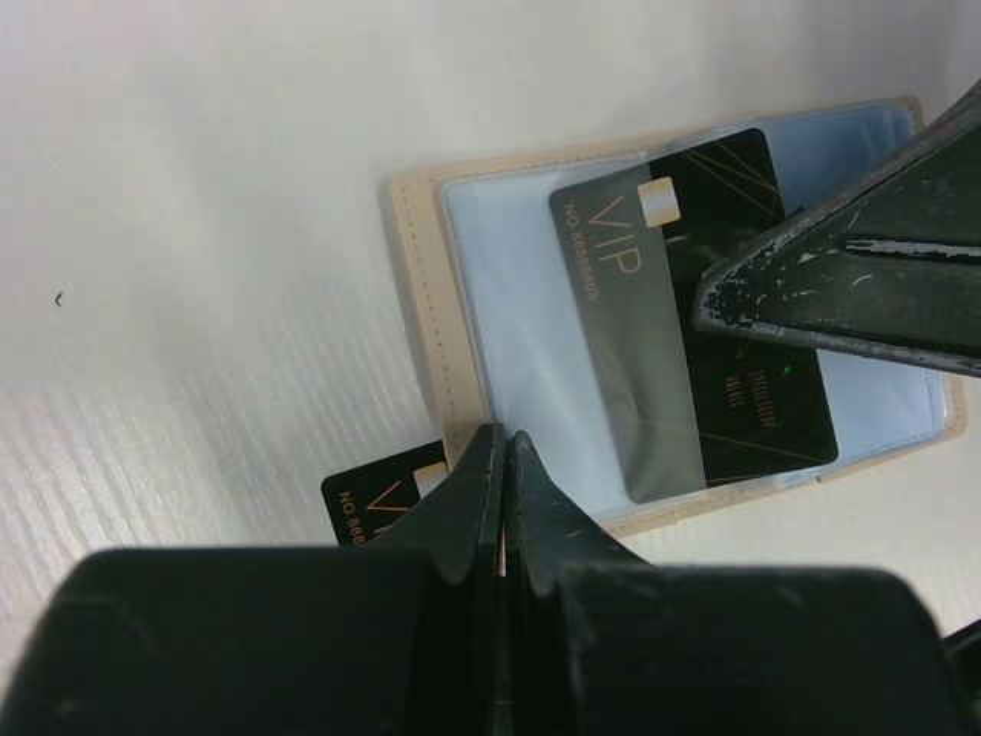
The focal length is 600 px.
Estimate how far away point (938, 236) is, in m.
0.121
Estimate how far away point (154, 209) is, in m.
0.136
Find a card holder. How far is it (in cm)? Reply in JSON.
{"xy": [475, 221], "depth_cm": 15.1}
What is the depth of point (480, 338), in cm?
15.1
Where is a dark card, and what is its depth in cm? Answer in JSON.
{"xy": [641, 230], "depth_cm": 15.3}
